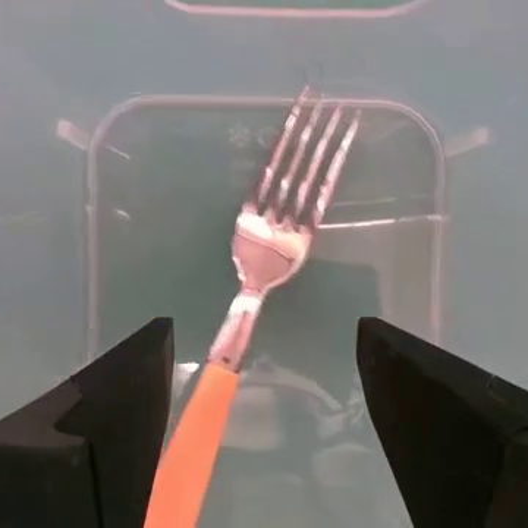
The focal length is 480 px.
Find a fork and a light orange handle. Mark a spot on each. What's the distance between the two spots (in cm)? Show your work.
Fork: at (285, 206), depth ≈ 15.9 cm
Light orange handle: at (187, 461), depth ≈ 13.5 cm
Offset in the image plane ≈ 8.1 cm
Depth offset = 15.9 - 13.5 = 2.4 cm
Total distance = √(offset in the image plane² + depth offset²) = √(8.1² + 2.4²) = 8.4 cm
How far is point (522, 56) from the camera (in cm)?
16.1
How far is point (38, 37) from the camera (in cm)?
16.3
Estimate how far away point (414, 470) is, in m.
0.083
